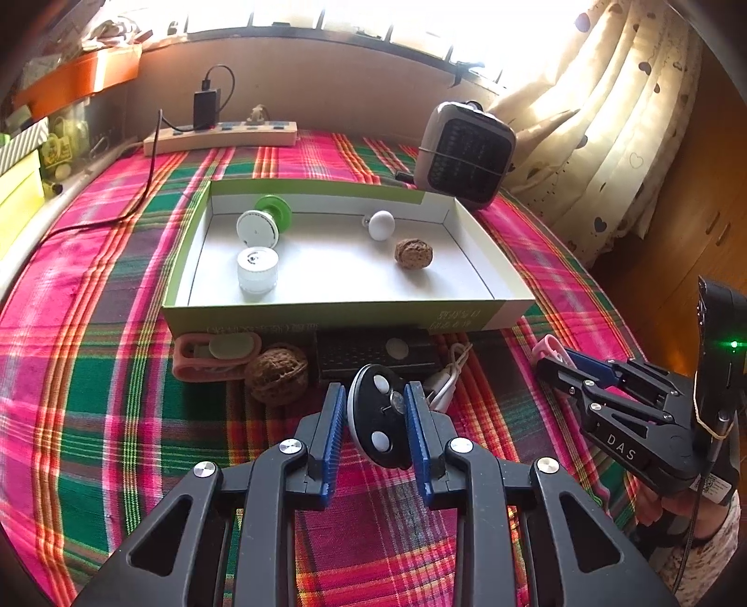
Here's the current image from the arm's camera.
Query: If fog creeps into the image from the top edge, which of the black disc or the walnut is swallowed first?
Result: the walnut
Query: Flicking between left and right images of a stereo camera here, which would appear to jump more: the black disc or the walnut?
Result: the black disc
Query: Is `depth(the walnut) - depth(the black disc)` positive or negative?
Result: positive
